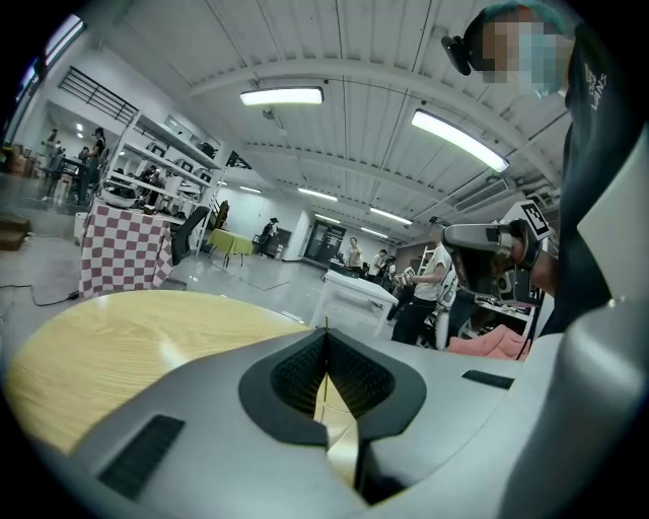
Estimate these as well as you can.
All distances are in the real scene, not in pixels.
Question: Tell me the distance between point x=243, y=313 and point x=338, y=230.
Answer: 15.8 feet

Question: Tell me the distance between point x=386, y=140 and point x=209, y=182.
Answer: 11.5 feet

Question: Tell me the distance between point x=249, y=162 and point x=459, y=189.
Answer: 16.5 feet

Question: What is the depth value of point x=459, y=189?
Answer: 6.9 feet

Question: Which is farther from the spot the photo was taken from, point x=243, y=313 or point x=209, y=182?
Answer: Point x=209, y=182

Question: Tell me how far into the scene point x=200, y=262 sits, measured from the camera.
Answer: 8.2 feet

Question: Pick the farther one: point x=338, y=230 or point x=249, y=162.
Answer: Point x=338, y=230

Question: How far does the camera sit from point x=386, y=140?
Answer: 6.7 feet

